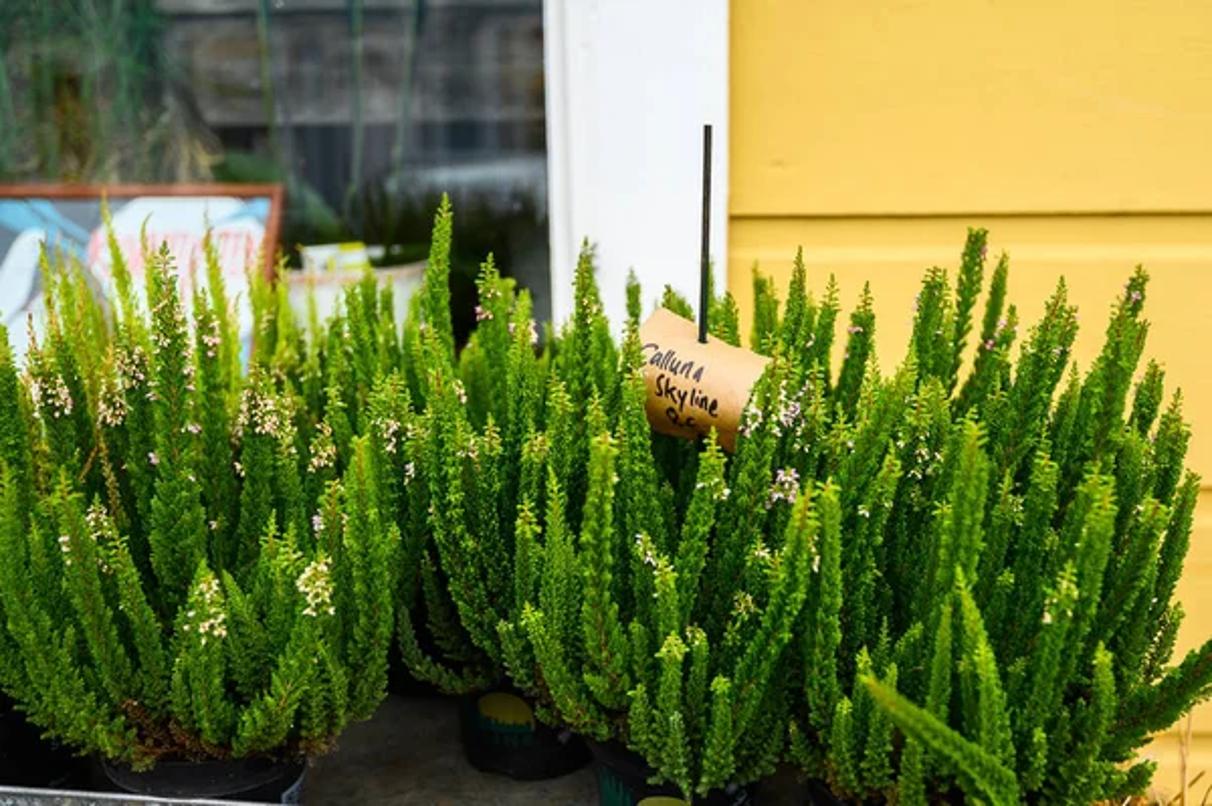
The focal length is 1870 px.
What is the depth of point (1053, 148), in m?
1.39
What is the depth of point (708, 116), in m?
1.38
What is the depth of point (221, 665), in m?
0.94
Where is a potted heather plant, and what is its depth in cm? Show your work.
Location: (465, 506)
Edge pixels: (441, 207), (485, 768)
Size in pixels = √((485 − 441)² + (768 − 207)²) = 563 px
True size ≈ 31.3 cm
Depth = focal length × true size ÷ size in pixels = 1870 × 31.3 ÷ 563 = 104.0 cm
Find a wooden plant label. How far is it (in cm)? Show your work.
Location: (695, 380)
Edge pixels: (647, 322), (736, 443)
Size in pixels = √((736 − 647)² + (443 − 322)²) = 150 px
True size ≈ 8.2 cm
Depth = focal length × true size ÷ size in pixels = 1870 × 8.2 ÷ 150 = 102.2 cm
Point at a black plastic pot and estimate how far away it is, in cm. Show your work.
Location: (516, 738)
Edge pixels: (459, 714), (582, 766)
Size in pixels = √((582 − 459)² + (766 − 714)²) = 134 px
True size ≈ 8.0 cm
Depth = focal length × true size ÷ size in pixels = 1870 × 8.0 ÷ 134 = 111.6 cm
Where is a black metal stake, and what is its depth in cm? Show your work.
Location: (705, 237)
Edge pixels: (703, 342), (708, 124)
Size in pixels = √((708 − 703)² + (342 − 124)²) = 218 px
True size ≈ 11.9 cm
Depth = focal length × true size ÷ size in pixels = 1870 × 11.9 ÷ 218 = 102.1 cm
